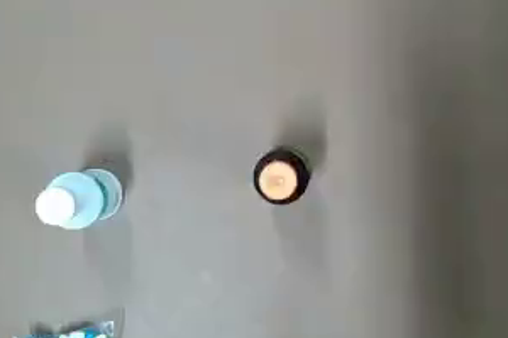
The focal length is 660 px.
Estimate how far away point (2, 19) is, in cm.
58.9
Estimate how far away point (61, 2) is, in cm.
59.0
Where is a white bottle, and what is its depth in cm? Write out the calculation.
Location: (78, 200)
Edges: (74, 173), (83, 226)
Apparent size = √((83 - 74)² + (226 - 173)²) = 54 px
True size ≈ 4.3 cm
Distance from the camera = focal length · true size / apparent size = 660 · 4.3 / 54 = 52.6 cm
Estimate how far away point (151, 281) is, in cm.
59.9
